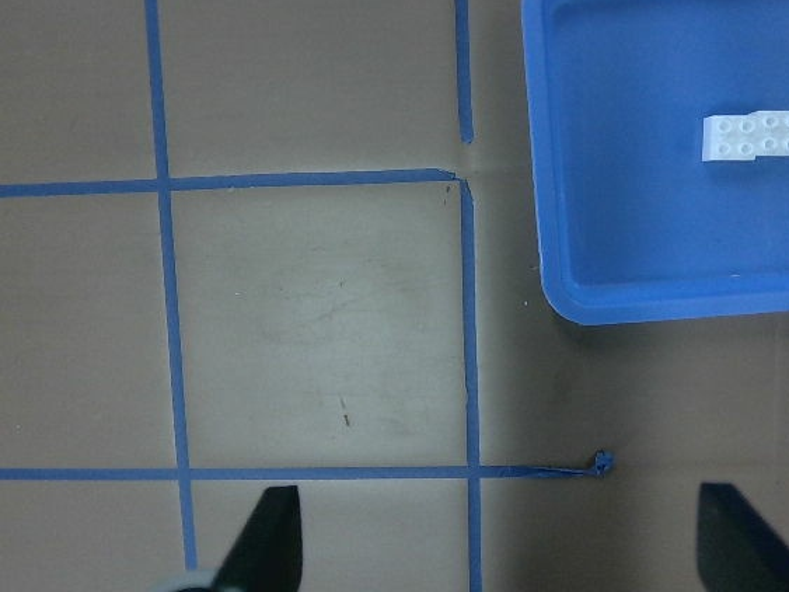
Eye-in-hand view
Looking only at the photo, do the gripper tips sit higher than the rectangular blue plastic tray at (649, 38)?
No.

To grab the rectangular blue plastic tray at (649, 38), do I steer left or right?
Right.

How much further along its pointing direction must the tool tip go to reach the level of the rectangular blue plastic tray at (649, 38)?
34.7 cm.

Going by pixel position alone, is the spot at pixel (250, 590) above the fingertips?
No.

